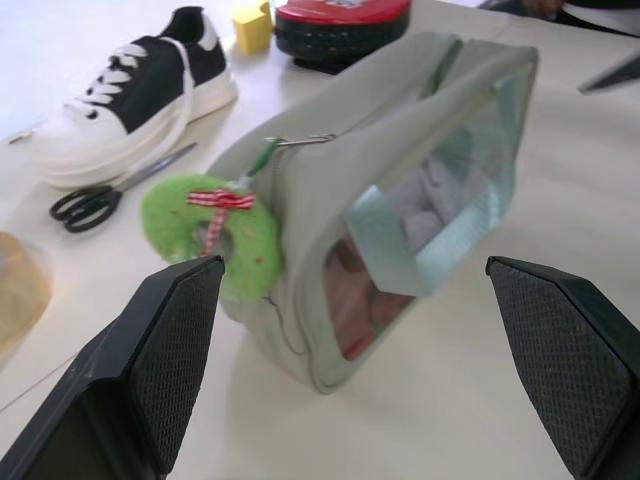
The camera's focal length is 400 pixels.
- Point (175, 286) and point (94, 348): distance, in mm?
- 17 mm
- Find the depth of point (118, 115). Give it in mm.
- 396 mm
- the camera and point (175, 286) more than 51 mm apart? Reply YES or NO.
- YES
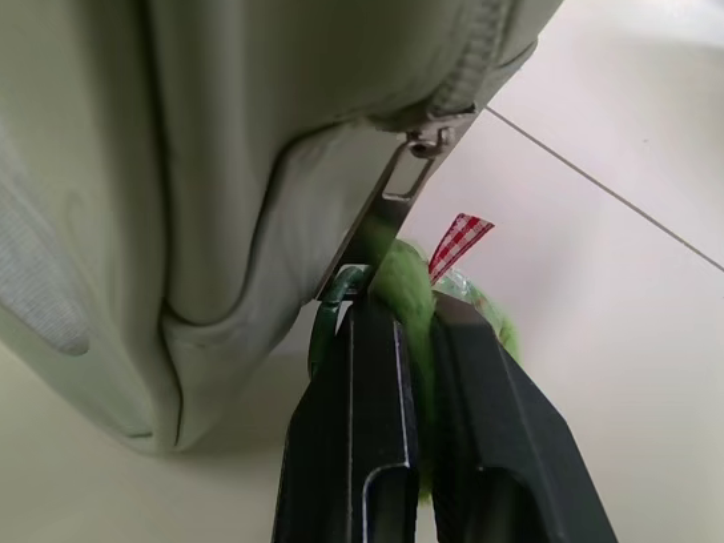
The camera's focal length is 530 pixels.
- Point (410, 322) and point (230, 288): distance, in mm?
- 27 mm
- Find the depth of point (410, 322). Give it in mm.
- 78 mm
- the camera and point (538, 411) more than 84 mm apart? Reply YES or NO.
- NO
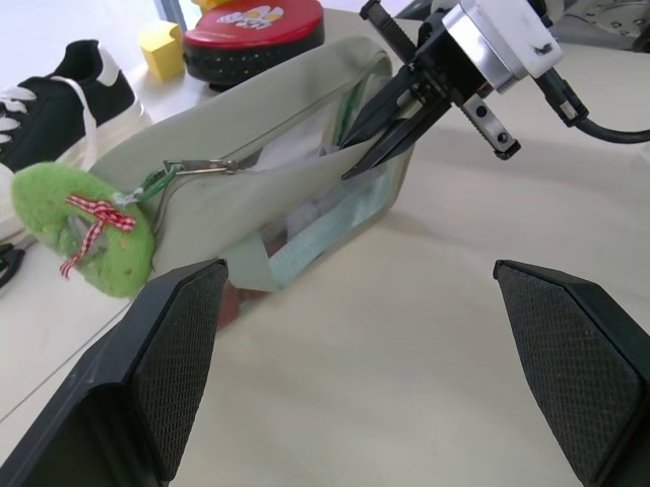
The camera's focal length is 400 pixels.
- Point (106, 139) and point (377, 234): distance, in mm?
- 319 mm
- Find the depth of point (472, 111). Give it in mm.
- 217 mm
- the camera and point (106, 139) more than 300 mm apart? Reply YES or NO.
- YES
